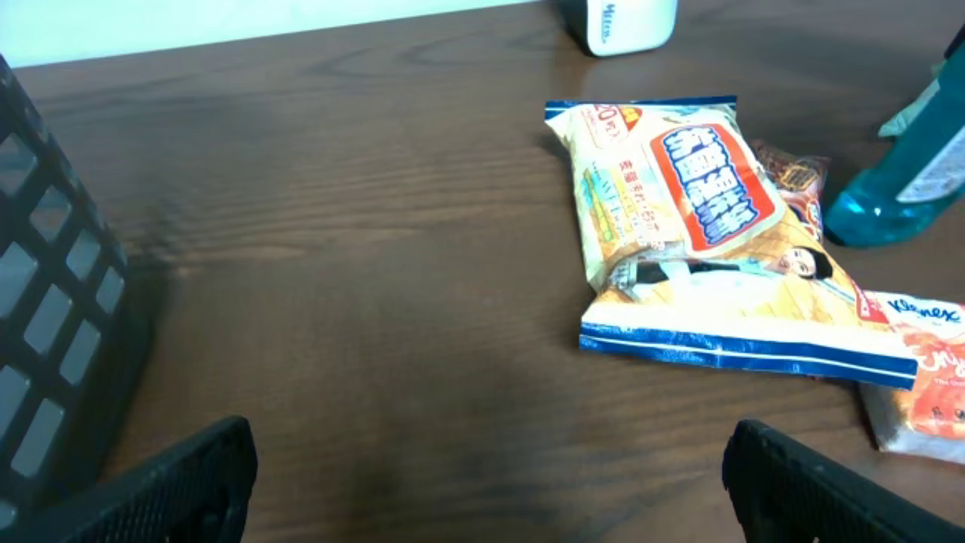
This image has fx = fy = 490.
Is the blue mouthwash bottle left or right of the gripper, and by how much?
Right by 8.9in.
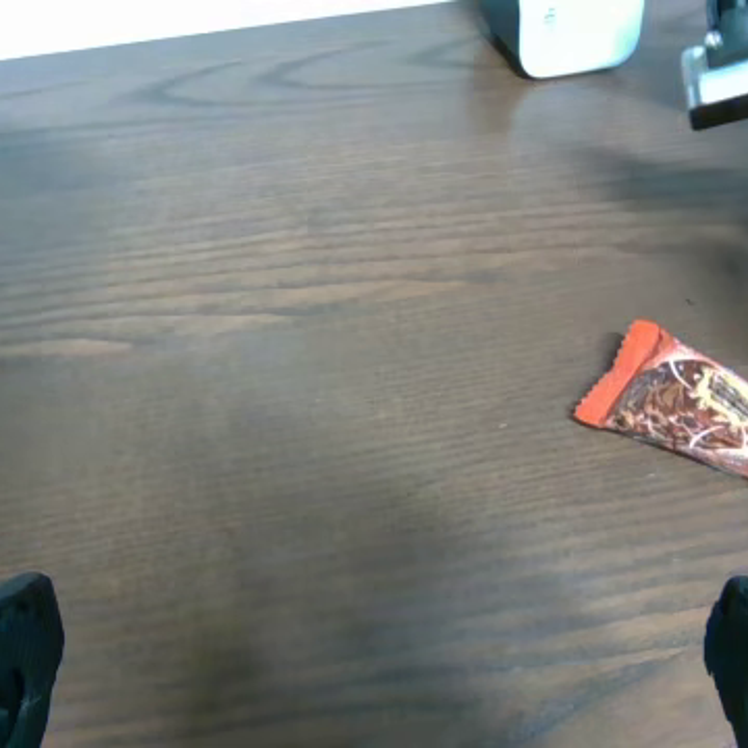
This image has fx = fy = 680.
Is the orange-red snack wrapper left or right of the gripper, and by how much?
Right by 4.3in.
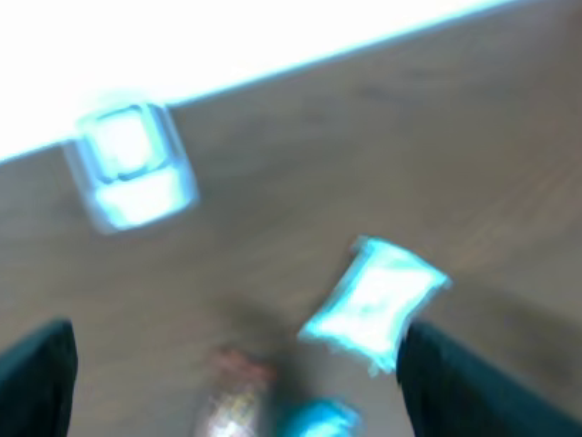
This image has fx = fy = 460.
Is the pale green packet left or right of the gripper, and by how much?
Right by 6.5in.
